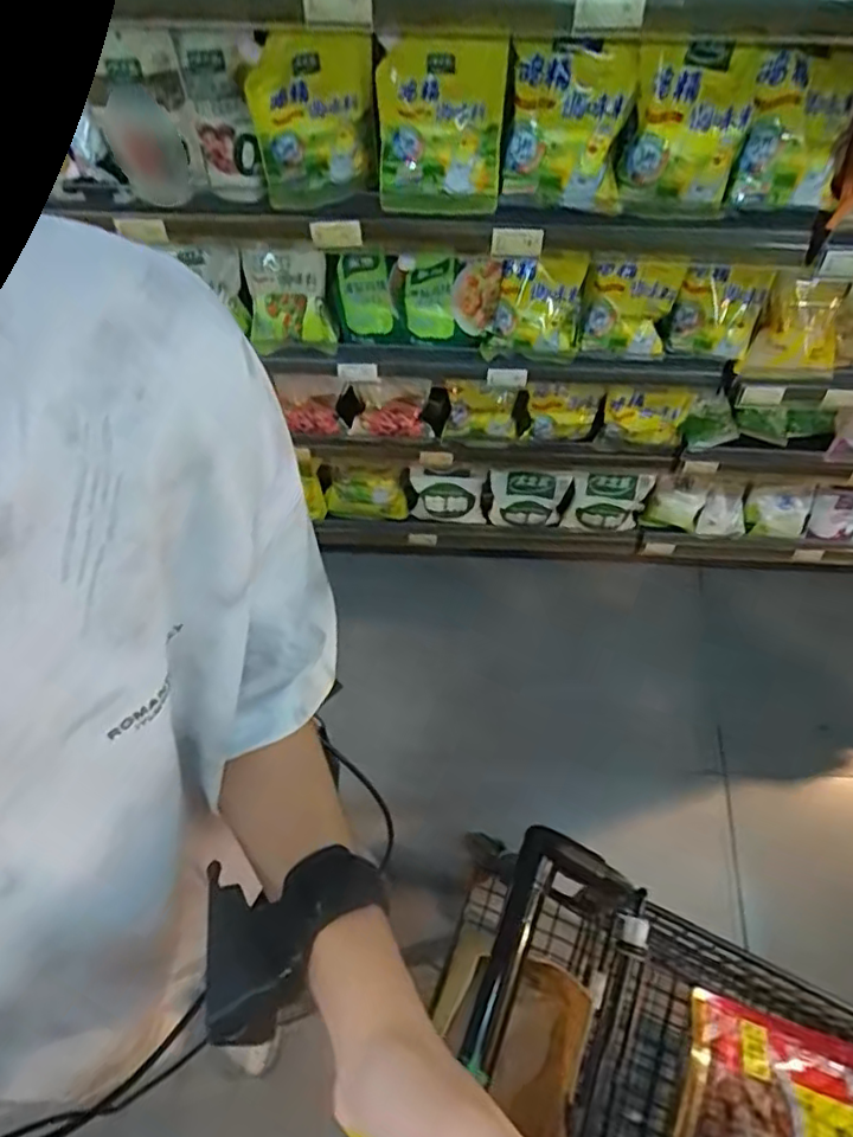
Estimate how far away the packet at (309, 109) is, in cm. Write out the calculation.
Edges: (305, 29), (305, 210)
Physical span: about 21.0 cm
Span in the image = 210 - 29 = 181 px
Focal length: about 700 px
Depth = focal length * physical span / span in the image = 700 * 21.0 / 181 = 81.2 cm
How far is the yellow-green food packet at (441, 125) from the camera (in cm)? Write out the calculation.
Edges: (441, 38), (441, 215)
Physical span: about 21.2 cm
Span in the image = 215 - 38 = 177 px
Depth = focal length * physical span / span in the image = 700 * 21.2 / 177 = 83.8 cm
